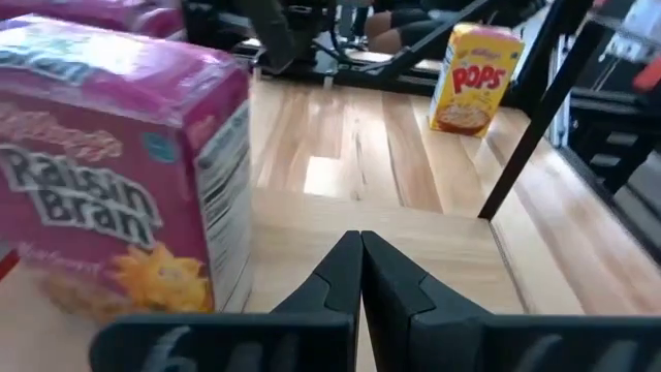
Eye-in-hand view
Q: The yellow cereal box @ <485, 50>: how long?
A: About 124 millimetres, I think.
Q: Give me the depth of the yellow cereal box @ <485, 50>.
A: The camera is 368 millimetres from the yellow cereal box @ <485, 50>.
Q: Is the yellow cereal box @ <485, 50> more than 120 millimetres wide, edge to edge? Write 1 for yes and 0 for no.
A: 0
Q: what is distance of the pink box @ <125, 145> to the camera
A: 86 millimetres, roughly.
